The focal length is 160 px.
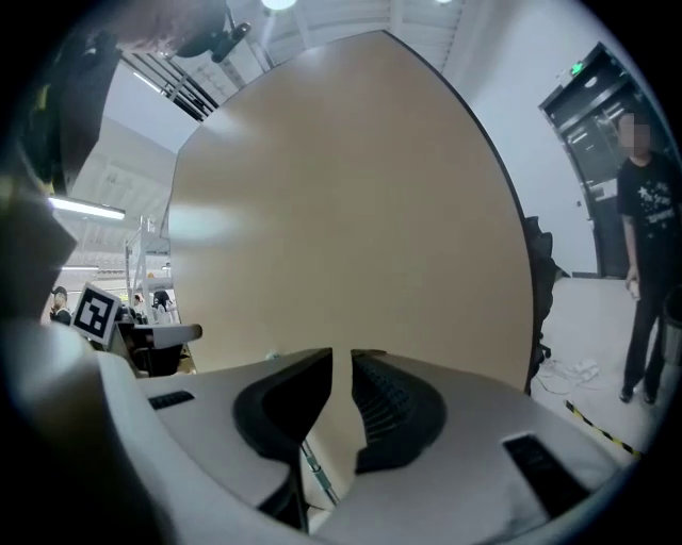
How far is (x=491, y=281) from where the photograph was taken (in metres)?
0.175

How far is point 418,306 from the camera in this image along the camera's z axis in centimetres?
20.6

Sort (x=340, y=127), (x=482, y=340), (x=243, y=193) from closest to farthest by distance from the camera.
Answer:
1. (x=482, y=340)
2. (x=340, y=127)
3. (x=243, y=193)

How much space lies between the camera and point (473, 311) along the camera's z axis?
0.184 meters

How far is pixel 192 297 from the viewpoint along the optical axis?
35.2cm

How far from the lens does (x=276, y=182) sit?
0.259 metres

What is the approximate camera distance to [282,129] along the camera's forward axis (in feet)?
0.831

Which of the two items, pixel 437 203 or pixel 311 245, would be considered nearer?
pixel 437 203

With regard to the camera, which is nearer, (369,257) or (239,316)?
(369,257)

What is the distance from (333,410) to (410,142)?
1.559ft

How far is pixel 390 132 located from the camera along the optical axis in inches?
7.98

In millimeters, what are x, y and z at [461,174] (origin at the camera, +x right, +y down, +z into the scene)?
(173, -139, 179)

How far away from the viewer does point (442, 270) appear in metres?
0.195

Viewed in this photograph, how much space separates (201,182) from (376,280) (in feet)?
1.709

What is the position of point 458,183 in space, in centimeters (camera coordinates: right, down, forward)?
(16.5, -12.3, 18.2)

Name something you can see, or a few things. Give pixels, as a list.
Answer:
- person (644, 235)
- thin handle (311, 464)

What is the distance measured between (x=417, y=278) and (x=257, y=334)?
0.991 ft

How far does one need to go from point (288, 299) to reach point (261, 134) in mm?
357
